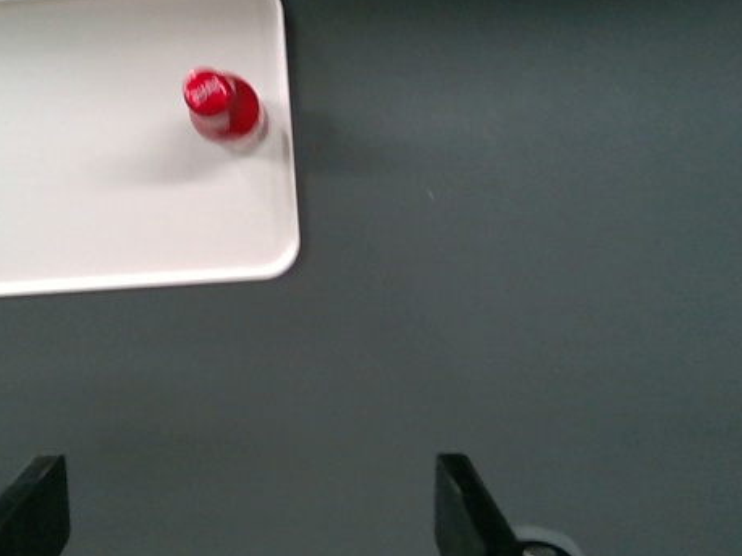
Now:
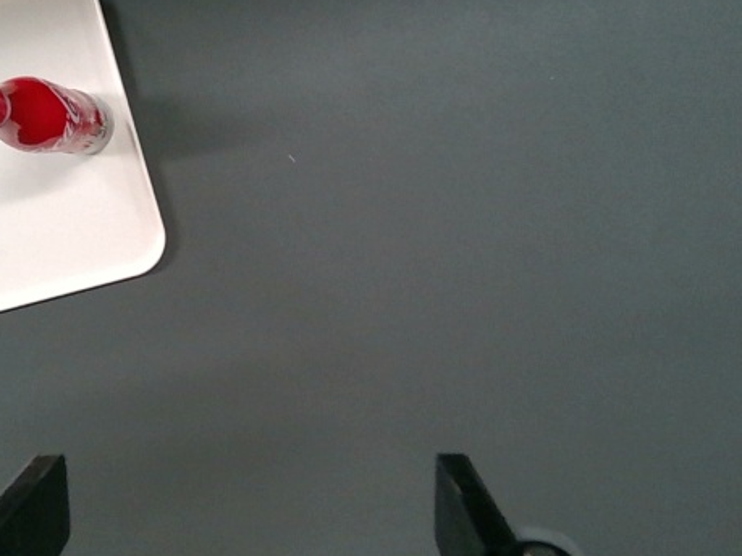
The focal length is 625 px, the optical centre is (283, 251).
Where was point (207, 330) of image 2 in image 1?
[317, 343]
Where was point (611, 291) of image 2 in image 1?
[707, 376]
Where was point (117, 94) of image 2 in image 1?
[279, 103]
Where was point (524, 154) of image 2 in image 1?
[649, 231]
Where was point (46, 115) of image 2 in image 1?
[247, 113]
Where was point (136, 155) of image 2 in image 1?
[286, 164]
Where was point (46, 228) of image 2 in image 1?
[183, 216]
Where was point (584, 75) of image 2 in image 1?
[719, 168]
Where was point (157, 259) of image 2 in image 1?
[285, 268]
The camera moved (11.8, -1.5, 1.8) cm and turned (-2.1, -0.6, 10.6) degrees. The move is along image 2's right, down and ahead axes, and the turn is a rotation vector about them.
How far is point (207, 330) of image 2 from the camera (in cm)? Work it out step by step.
In image 1: (317, 343)
Lens distortion: small
With the camera's turn undone = (317, 343) rotated by (2.1, 0.6, -10.6) degrees = (338, 312)
Shift in x = 338 − 207 = 131 px
Pixels from centre = 338 − 283 = 55 px
Depth = (focal length × move right − pixels from centre × move ahead) / shift = (625 × 11.8 − 55 × 1.8) / 131 = (7375 − 99) / 131 = 7276 / 131 = 55.5 cm
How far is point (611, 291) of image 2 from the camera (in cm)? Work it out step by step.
In image 1: (707, 376)
Lens distortion: small
With the camera's turn undone = (707, 376) rotated by (2.1, 0.6, -10.6) degrees = (728, 273)
Shift in x = 728 − 611 = 117 px
Pixels from centre = 728 − 283 = 445 px
Depth = (focal length × move right − pixels from centre × move ahead) / shift = (625 × 11.8 − 445 × 1.8) / 117 = (7375 − 801) / 117 = 6574 / 117 = 56.2 cm
